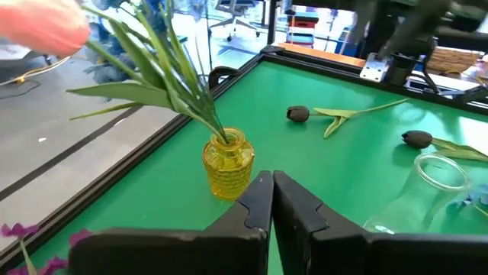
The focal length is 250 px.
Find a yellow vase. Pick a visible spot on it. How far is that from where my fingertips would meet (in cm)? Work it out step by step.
Where the fingertips would meet: pixel (269, 183), depth ≈ 11.0 cm
Yellow vase: pixel (227, 157), depth ≈ 32.7 cm
Ahead = object depth - fingertip depth = 32.7 - 11.0 = 21.7 cm
Right of the fingertips ≈ -3.5 cm
Down from the fingertips ≈ 0.4 cm
Total distance = √(ahead² + right² + down²) = √(21.7² + (-3.5)² + 0.4²) = 22.0 cm
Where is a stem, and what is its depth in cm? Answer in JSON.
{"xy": [23, 247], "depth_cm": 28.3}
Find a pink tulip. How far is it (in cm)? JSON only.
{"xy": [43, 24], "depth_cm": 12.7}
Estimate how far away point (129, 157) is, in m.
0.41
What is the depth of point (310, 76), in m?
0.67
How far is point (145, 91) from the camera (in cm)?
20.0
